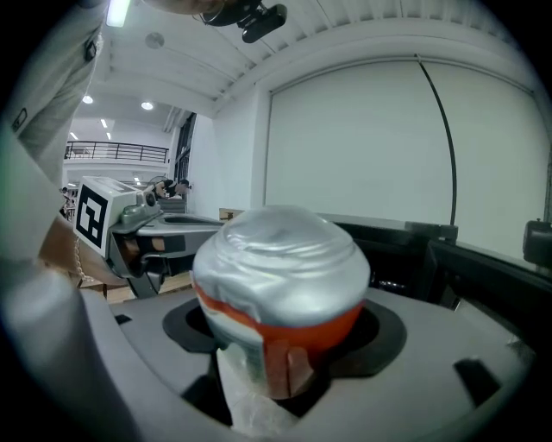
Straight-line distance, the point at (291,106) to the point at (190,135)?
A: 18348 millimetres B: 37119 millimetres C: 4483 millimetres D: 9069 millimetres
C: 4483 millimetres
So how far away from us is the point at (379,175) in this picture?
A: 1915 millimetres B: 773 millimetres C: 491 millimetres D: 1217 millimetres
B: 773 millimetres
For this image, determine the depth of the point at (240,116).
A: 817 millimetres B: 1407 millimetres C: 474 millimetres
B: 1407 millimetres
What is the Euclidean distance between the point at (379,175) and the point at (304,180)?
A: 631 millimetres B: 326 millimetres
A: 631 millimetres
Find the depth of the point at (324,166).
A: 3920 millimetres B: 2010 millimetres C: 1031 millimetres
C: 1031 millimetres
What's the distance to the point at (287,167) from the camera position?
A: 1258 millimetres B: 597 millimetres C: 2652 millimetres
A: 1258 millimetres
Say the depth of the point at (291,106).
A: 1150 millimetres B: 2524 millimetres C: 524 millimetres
A: 1150 millimetres
